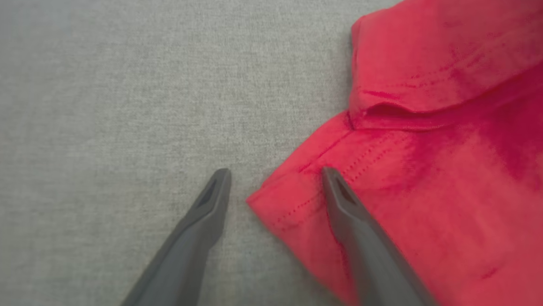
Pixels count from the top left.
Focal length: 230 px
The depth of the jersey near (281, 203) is 9.1 cm.
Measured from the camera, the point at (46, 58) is 11.3 cm away.
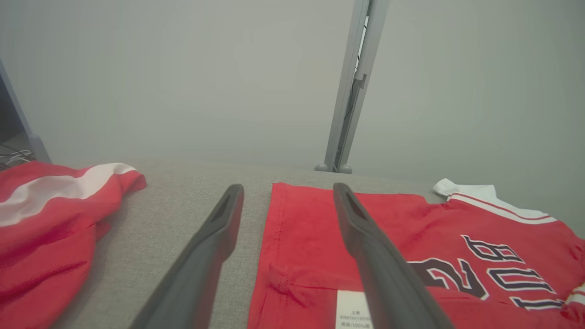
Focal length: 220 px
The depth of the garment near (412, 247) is 23.4 cm.
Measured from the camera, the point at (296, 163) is 69.3 cm away.
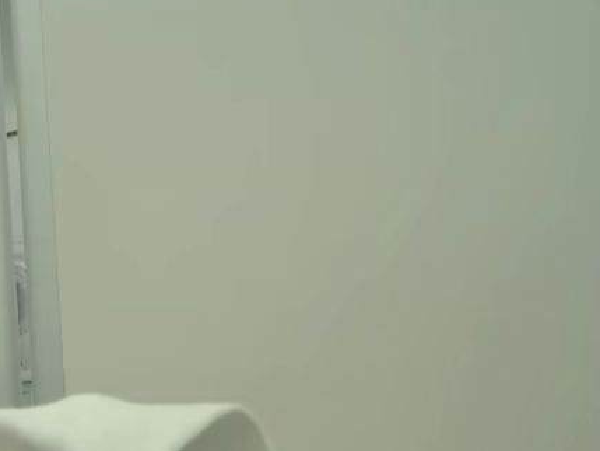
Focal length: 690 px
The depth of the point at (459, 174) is 47.3 cm.
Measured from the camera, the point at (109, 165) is 49.7 cm away.
